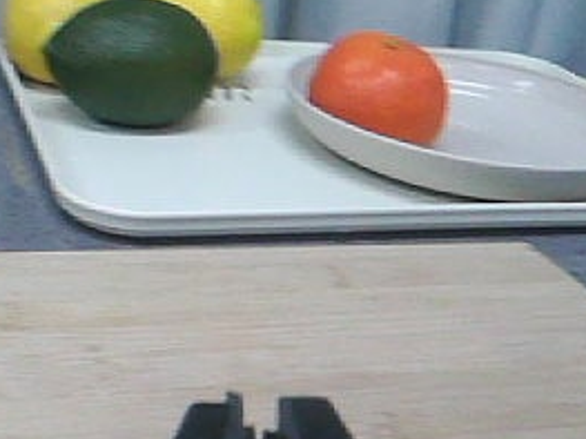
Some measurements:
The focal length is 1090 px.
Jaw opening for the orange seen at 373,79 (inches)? About 2.7 in.
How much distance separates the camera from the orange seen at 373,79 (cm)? About 53.0 cm.
